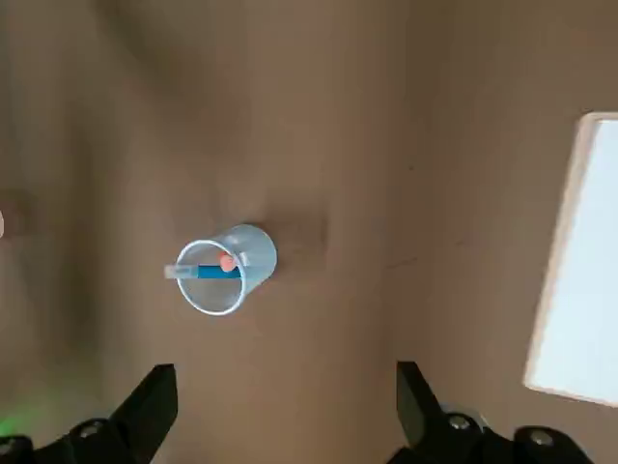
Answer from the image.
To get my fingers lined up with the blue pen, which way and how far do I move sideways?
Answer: 5.8 in to the left.
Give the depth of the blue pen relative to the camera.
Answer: 16.9 in.
